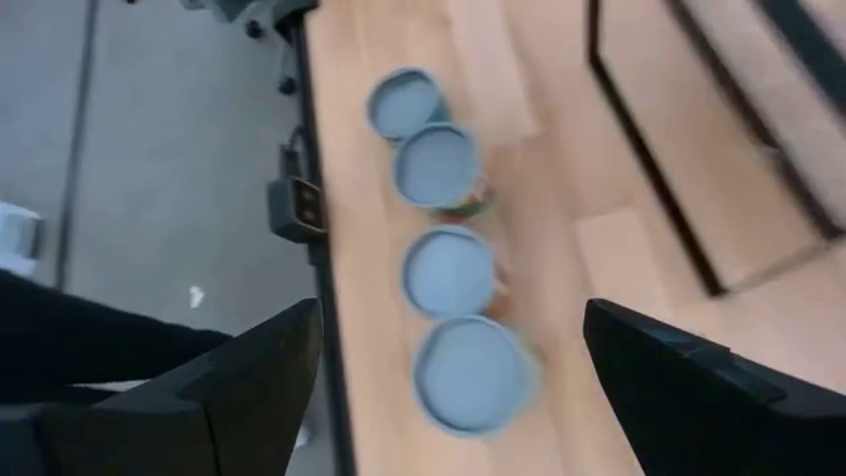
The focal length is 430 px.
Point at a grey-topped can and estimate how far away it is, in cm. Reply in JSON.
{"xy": [406, 103], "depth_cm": 35.9}
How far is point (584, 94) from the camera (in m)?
0.332
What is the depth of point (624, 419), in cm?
9.1
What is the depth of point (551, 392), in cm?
28.7
